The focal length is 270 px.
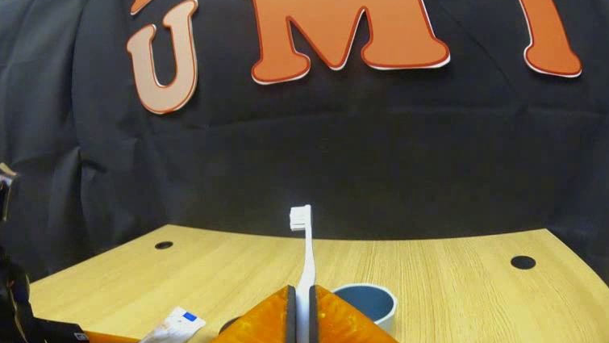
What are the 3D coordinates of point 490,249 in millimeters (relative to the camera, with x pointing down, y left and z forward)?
(165, -354, 375)

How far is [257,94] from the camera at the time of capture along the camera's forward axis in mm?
476

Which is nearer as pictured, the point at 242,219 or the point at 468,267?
the point at 468,267

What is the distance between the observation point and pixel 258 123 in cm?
50.3

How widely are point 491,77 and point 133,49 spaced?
84.9 centimetres

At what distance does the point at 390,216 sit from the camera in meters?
0.486

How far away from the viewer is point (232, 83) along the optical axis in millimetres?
483

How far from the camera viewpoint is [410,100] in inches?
15.34

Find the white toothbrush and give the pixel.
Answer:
(307, 278)

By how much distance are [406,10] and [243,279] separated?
59.0cm

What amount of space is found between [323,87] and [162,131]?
0.442m

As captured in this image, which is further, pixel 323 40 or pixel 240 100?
pixel 240 100

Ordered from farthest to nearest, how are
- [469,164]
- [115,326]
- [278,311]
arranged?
[469,164]
[115,326]
[278,311]

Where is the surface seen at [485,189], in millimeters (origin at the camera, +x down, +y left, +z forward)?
(36, -340, 397)

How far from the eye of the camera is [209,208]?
64.2cm

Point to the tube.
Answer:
(171,328)

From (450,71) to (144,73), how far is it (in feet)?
2.308

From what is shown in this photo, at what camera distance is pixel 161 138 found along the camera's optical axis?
2.006ft

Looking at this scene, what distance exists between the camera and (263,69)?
1.469 ft
